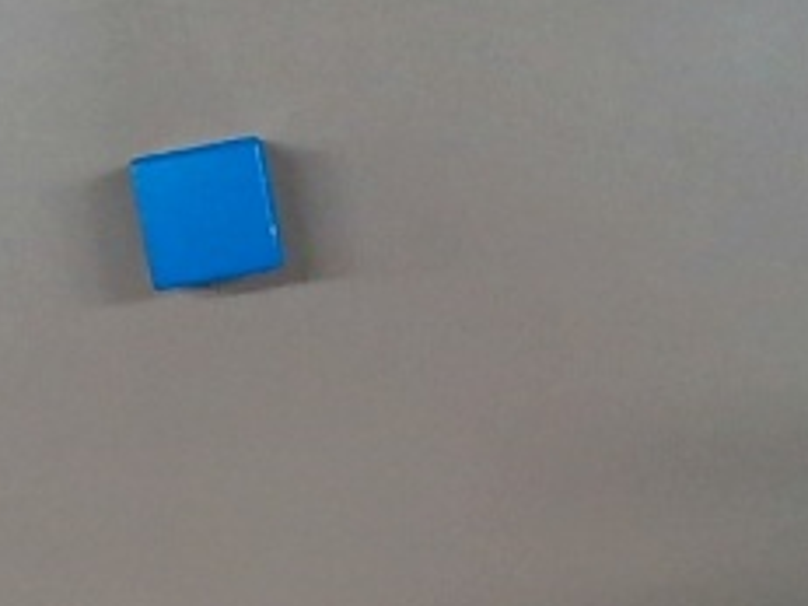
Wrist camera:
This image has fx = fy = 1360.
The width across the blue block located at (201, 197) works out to 5.1 centimeters.
